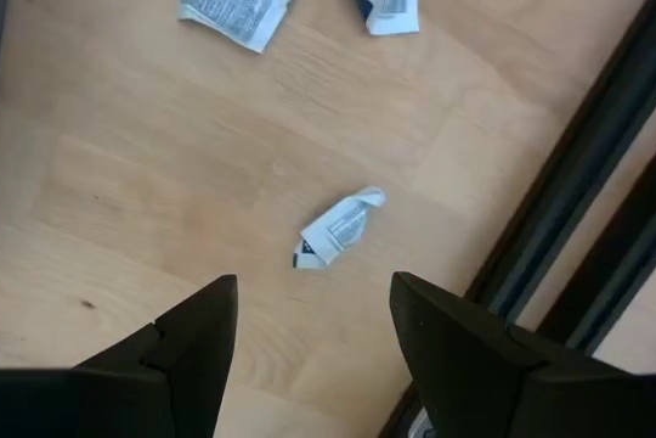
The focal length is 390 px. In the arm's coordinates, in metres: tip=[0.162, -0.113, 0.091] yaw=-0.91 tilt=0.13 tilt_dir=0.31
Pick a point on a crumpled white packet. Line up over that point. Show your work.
Crumpled white packet: at (337, 229)
Spot straight below the gripper: (285, 213)
Offset right in the picture ≈ 0.027 m
Offset up in the picture ≈ -0.009 m
Picture right, in the arm's axes = (cos(yaw), sin(yaw)) = (cos(-0.91), sin(-0.91)) = (0.614, -0.790)
Picture up, in the arm's axes = (-sin(yaw), cos(yaw)) = (0.790, 0.614)
Move = offset right × picture right + offset up × picture up = 0.027 × (0.614, -0.790) + (-0.009) × (0.790, 0.614) = (0.009, -0.027) m
Target = tip + move = (0.162, -0.113) + (0.009, -0.027) = (0.171, -0.140) m
Distance to move = √(0.009² + (-0.027)²) = 0.028 m
Lined up to begin with (within 0.02 m)? 0.028 ≥ 0.02, so no
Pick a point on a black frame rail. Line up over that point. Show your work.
Black frame rail: at (577, 207)
Spot straight below the gripper: (285, 213)
Offset right in the picture ≈ 0.150 m
Offset up in the picture ≈ 0.005 m
Picture right, in the arm's axes = (cos(yaw), sin(yaw)) = (cos(-0.91), sin(-0.91)) = (0.614, -0.790)
Picture up, in the arm's axes = (-sin(yaw), cos(yaw)) = (0.790, 0.614)
Move = offset right × picture right + offset up × picture up = 0.150 × (0.614, -0.790) + 0.005 × (0.790, 0.614) = (0.096, -0.115) m
Target = tip + move = (0.162, -0.113) + (0.096, -0.115) = (0.258, -0.228) m
Distance to move = √(0.096² + (-0.115)²) = 0.150 m
Lined up to begin with (within 0.02 m)? 0.150 ≥ 0.02, so no
